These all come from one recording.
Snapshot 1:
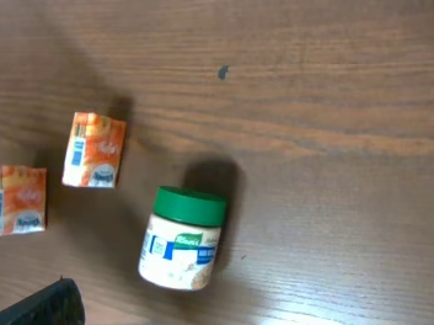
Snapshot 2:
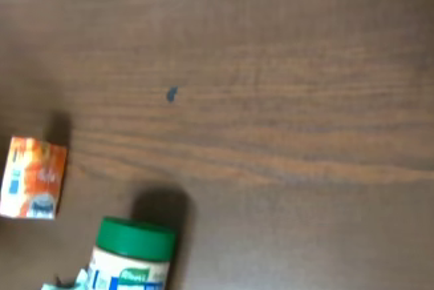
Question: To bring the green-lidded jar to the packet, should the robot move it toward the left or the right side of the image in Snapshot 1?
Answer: Left

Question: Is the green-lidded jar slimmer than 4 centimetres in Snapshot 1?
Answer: No

